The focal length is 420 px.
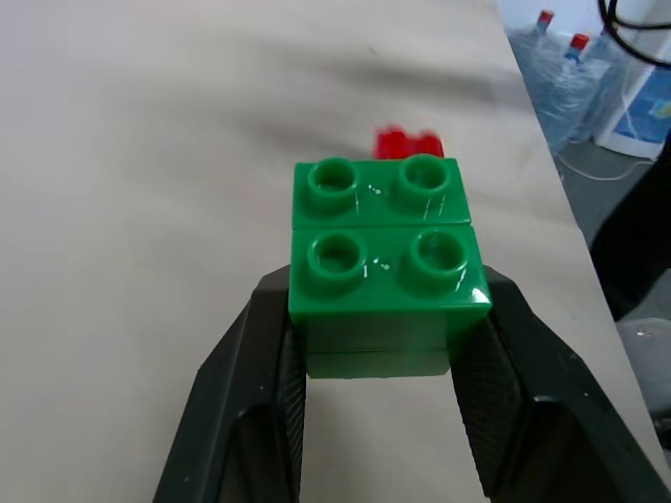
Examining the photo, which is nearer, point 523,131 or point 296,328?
point 296,328

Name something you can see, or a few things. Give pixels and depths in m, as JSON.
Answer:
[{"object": "green cube", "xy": [382, 262], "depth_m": 0.073}]

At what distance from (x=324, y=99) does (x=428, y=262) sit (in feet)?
0.776

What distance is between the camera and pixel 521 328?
69 mm

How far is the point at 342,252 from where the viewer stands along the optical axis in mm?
74

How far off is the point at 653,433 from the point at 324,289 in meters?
0.142

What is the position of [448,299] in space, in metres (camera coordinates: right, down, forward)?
(0.019, 0.008, 0.069)

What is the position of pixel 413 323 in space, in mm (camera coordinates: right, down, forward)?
(14, 12, 72)

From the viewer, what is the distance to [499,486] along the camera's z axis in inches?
2.67

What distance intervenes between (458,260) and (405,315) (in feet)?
0.044

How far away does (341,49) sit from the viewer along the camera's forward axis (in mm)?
347

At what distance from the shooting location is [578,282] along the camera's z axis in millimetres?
195

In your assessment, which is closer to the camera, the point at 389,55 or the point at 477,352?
the point at 477,352

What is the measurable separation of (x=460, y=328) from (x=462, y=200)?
0.080 ft

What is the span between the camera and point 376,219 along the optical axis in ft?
0.255

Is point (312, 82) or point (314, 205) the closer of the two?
point (314, 205)

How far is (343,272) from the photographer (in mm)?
68

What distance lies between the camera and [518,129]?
295 millimetres
